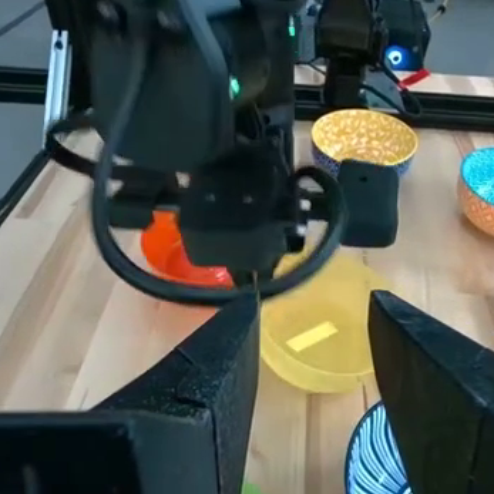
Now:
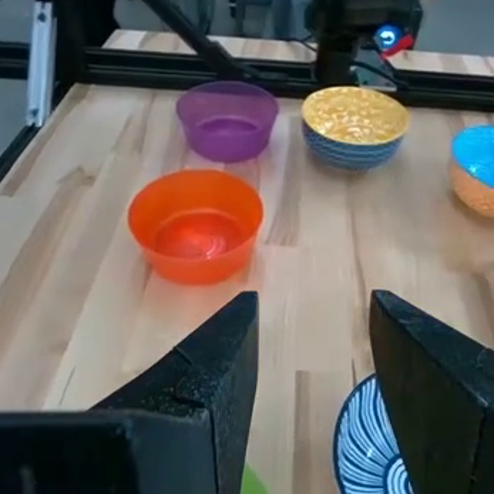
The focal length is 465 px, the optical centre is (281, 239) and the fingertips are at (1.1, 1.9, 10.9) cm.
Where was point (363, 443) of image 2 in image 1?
[374, 469]
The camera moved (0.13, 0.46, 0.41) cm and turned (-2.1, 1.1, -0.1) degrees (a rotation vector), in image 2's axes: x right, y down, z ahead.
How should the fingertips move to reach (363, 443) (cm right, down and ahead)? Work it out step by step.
Same point in image 1: (374, 469)
Lens distortion: small
Without the rotation = (374, 469) rotated by (2.1, -1.1, 0.1) degrees = (363, 448)
Parallax in y = 448 - 443 = 5 px, too small to triangulate
Depth by eye: about 30.1 cm
Right of the camera = (x - centre x) * depth / focal length = (363 - 281) * 30.1 / 465 = 5.3 cm
Down from the camera = (y - centre y) * depth / focal length = (443 - 239) * 30.1 / 465 = 13.2 cm
From the fingertips = (right, down, depth) - fingertips = (5.3, 13.2, 30.1) - (1.1, 1.9, 10.9) = (4.2, 11.3, 19.2) cm
Between the fingers? no
